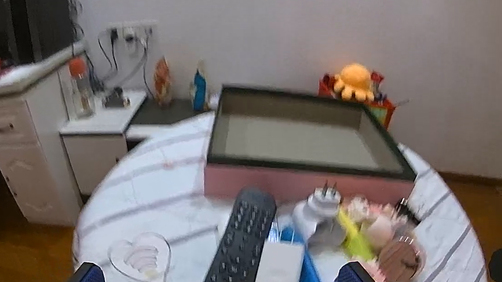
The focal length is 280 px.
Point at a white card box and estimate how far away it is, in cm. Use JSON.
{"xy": [279, 269], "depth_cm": 24.1}
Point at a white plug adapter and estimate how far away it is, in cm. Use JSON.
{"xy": [319, 212], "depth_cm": 27.8}
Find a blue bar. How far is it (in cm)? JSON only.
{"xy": [310, 280], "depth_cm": 24.3}
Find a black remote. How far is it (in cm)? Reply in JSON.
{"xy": [237, 255], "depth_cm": 25.5}
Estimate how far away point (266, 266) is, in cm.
24.7
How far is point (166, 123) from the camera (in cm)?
113.0
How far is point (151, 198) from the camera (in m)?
0.34
